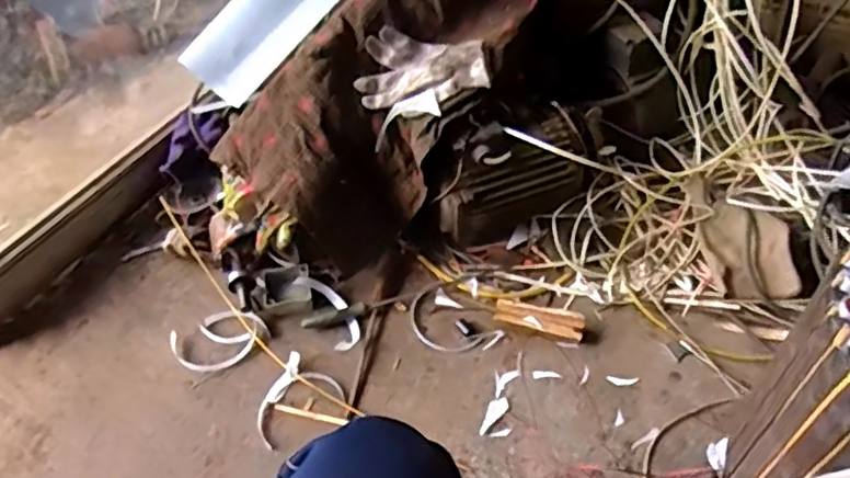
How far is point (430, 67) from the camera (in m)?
0.972
